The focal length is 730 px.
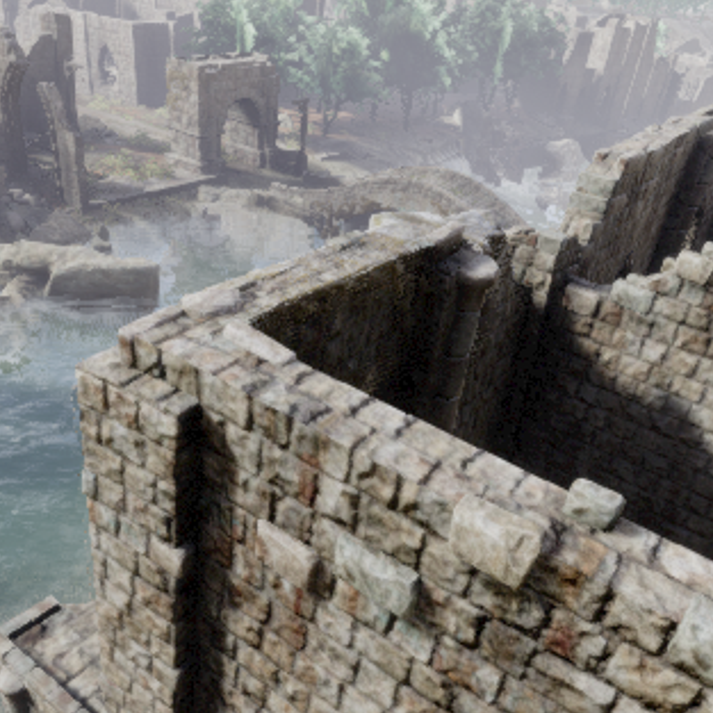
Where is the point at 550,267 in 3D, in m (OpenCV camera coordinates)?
(3.57, -1.53, 13.95)

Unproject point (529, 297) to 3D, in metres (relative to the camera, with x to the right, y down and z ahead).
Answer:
(3.28, -1.01, 14.24)

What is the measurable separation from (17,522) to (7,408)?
6.95 meters

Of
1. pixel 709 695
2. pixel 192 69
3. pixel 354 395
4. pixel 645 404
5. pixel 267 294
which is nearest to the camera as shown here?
pixel 709 695

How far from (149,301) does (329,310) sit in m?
25.7

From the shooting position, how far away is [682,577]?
4.48 meters

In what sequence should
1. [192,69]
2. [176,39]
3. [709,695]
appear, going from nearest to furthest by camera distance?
[709,695], [192,69], [176,39]

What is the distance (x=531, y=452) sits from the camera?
15.7 metres

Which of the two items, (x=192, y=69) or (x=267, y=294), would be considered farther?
(x=192, y=69)

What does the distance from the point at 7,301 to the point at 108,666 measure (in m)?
24.5

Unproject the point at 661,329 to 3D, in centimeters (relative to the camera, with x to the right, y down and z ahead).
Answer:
(549, -39, 1343)

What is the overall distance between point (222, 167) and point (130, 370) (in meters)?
45.1

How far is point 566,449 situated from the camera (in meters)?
15.2

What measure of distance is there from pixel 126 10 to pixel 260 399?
90.7 metres

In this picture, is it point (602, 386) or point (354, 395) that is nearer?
point (354, 395)

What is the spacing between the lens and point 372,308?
29.4 ft

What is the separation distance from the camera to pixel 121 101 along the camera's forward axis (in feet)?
211

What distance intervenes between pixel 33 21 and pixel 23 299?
4581 centimetres

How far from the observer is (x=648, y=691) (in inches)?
173

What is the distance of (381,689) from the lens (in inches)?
236

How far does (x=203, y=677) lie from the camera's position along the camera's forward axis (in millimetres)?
7672

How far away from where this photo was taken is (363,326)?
29.3 feet

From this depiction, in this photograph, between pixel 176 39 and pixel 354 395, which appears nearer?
pixel 354 395
